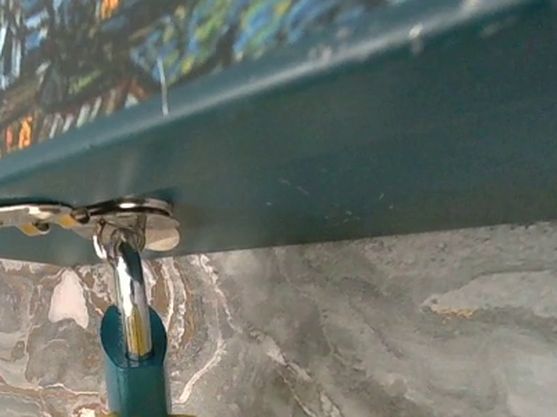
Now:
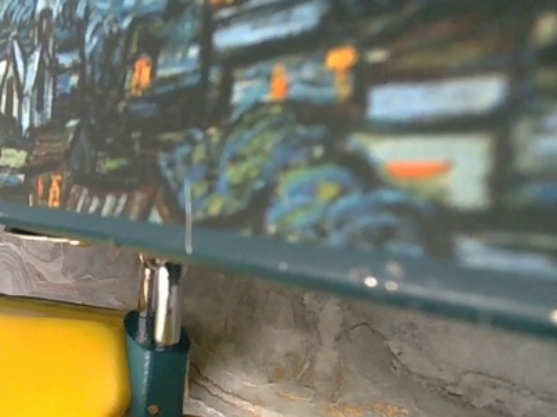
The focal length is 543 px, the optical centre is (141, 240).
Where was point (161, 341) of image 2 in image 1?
moved
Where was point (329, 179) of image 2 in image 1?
moved
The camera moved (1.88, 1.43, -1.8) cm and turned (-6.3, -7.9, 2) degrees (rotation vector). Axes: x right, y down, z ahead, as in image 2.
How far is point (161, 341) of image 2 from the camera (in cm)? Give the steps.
Match in image 1: it moved, so can't triangulate
Depth by eye ≈ 8.8 cm
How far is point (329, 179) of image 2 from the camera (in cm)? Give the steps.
Match in image 1: it moved, so can't triangulate
Depth by eye ≈ 3.6 cm
